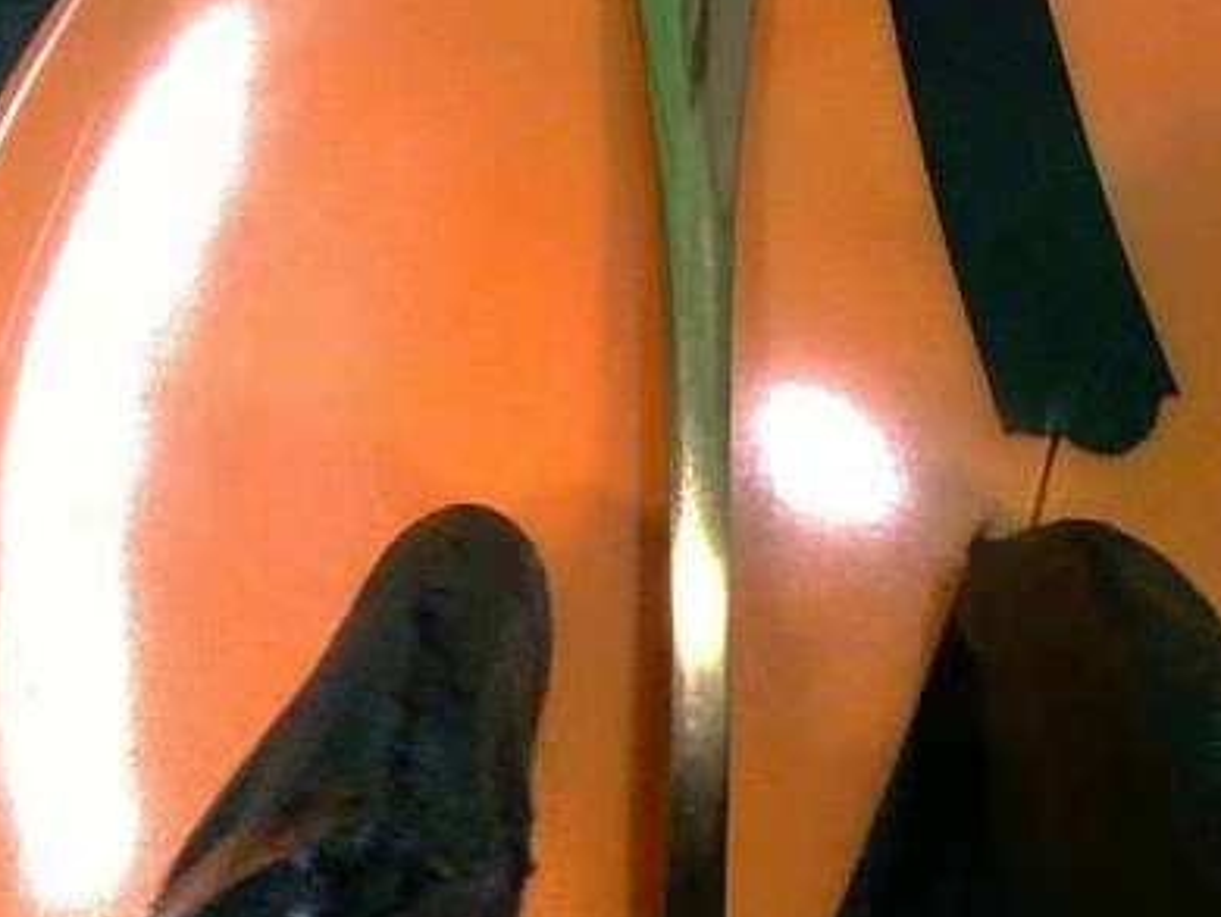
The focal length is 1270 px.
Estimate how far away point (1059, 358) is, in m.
0.108
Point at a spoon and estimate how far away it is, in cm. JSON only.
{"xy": [696, 305], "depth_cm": 10.9}
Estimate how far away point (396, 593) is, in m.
0.094
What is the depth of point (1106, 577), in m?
0.092
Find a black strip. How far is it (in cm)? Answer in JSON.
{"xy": [997, 117], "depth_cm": 11.5}
